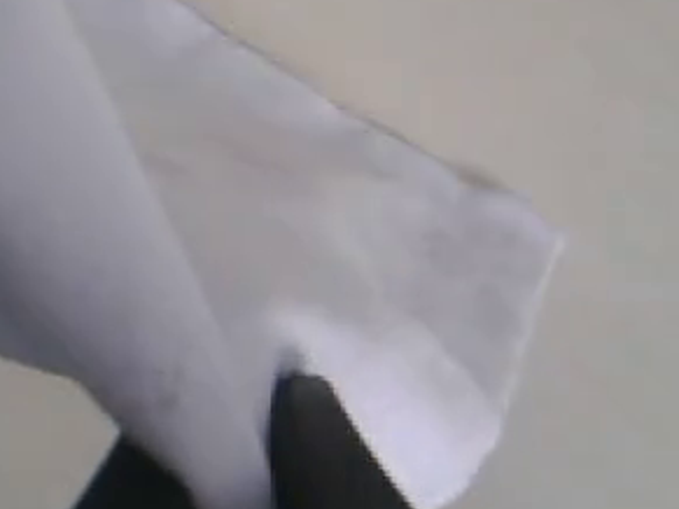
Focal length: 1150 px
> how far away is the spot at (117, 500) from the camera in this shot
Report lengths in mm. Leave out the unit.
91
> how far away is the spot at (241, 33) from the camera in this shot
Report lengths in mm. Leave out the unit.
288
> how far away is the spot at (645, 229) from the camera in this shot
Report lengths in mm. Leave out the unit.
283
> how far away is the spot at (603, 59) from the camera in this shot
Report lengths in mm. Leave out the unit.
277
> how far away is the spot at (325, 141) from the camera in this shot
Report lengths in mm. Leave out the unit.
287
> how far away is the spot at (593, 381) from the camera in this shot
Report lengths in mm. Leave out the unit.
287
